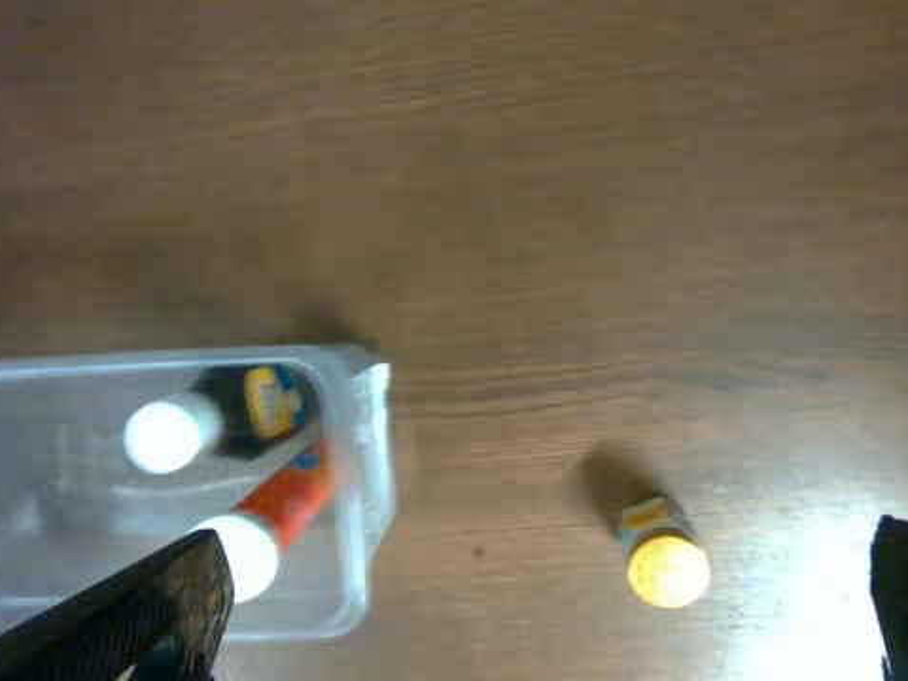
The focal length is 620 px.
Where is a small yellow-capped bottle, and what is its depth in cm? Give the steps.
Location: (668, 558)
Endpoints: (637, 506), (686, 604)
Size in pixels = sqrt((686 - 637)**2 + (604 - 506)**2) = 110 px
Physical size ~ 5.7 cm
Distance = focal length * physical size / size in pixels = 620 * 5.7 / 110 = 32.1 cm
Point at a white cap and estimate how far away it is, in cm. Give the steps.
Location: (176, 426)
Endpoints: (157, 401), (188, 462)
Size in pixels = sqrt((188 - 157)**2 + (462 - 401)**2) = 68 px
Physical size ~ 2.8 cm
Distance = focal length * physical size / size in pixels = 620 * 2.8 / 68 = 25.5 cm
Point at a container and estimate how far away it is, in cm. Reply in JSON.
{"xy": [46, 509], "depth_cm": 38.2}
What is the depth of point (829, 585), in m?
0.36
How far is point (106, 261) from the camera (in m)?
0.36
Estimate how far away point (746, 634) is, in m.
0.37
